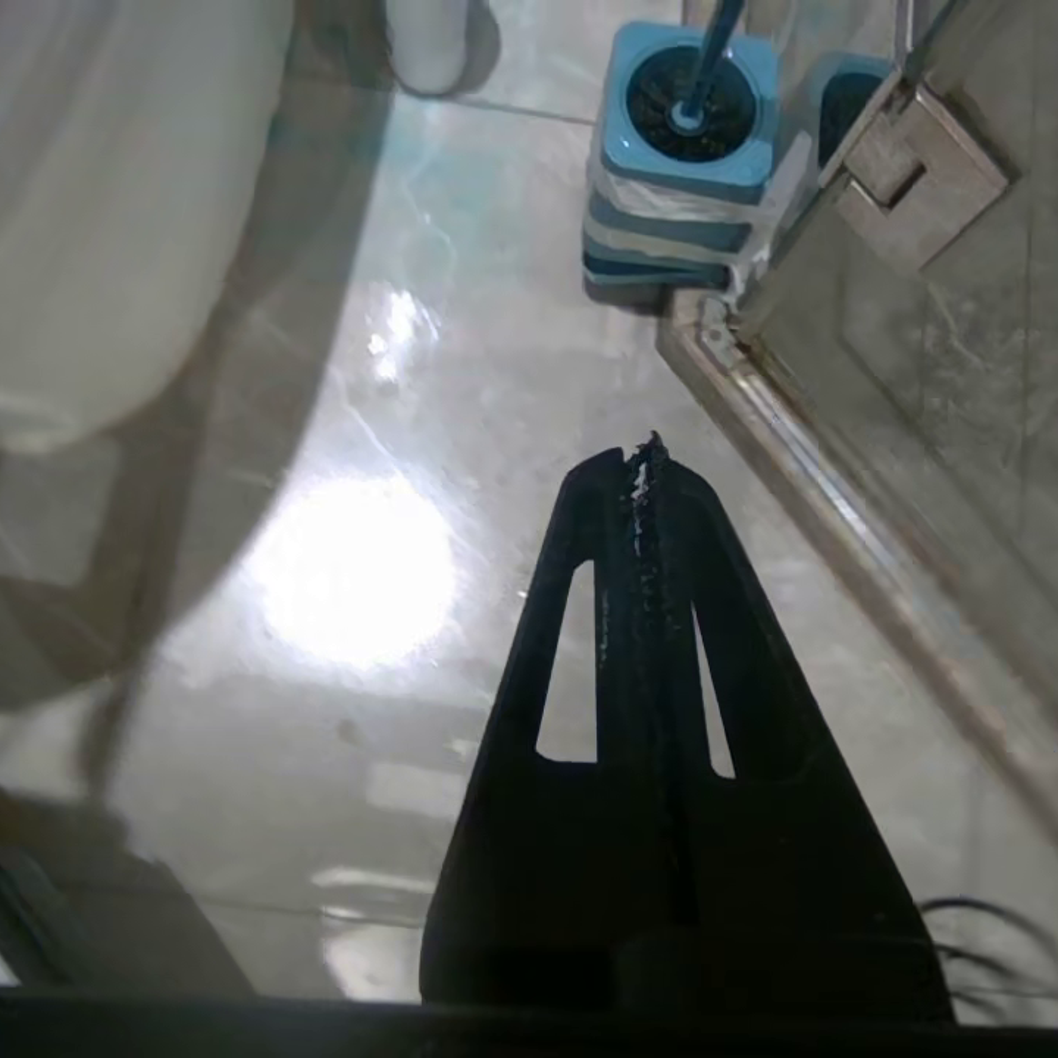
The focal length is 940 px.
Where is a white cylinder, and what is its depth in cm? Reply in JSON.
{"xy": [435, 49], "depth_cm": 66.5}
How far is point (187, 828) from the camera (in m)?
0.589
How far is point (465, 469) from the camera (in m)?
0.648
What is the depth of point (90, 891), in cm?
57.6
